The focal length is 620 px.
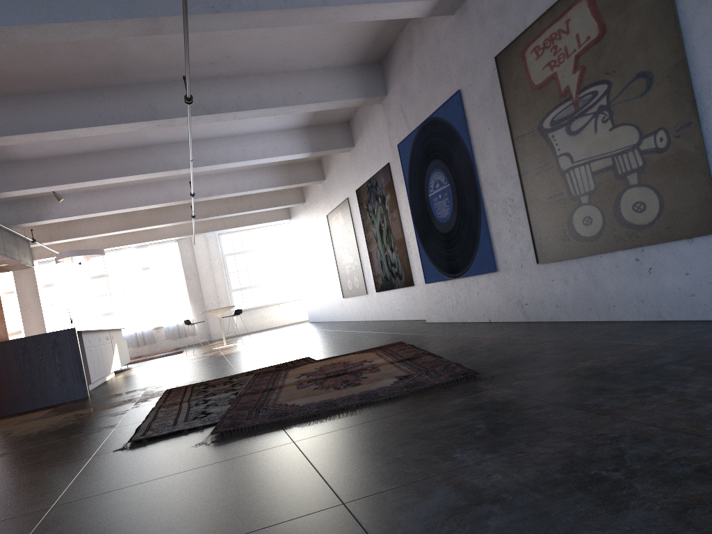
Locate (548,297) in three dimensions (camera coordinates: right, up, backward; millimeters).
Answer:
(1645, -172, -6076)

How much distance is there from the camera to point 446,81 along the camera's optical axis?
730cm

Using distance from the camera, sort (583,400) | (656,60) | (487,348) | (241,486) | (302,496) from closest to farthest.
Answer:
(302,496) → (241,486) → (583,400) → (656,60) → (487,348)

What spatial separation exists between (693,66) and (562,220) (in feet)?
6.16

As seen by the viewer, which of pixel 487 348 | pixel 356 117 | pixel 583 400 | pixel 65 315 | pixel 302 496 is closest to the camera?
pixel 302 496

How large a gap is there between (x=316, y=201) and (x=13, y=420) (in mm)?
10114

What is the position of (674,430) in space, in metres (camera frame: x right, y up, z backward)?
(0.99, -0.51, -2.08)

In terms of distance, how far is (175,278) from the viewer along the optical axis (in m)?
21.8

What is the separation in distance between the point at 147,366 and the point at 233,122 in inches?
224

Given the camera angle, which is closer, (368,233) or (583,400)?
(583,400)

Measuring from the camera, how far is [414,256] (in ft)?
30.9

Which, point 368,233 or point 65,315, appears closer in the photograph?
point 368,233

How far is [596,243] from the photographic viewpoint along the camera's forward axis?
205 inches

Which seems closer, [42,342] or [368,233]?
[42,342]

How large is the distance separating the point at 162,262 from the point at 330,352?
622 inches

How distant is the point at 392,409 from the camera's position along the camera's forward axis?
3369mm

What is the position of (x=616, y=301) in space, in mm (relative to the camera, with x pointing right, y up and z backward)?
(1946, -174, -5117)

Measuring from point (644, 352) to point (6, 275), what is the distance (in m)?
14.1

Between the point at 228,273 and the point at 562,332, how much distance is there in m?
18.9

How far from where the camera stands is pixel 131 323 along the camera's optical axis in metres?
21.2

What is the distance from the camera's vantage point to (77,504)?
2.71 meters

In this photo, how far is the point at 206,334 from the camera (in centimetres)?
2196

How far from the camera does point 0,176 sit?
10259 mm
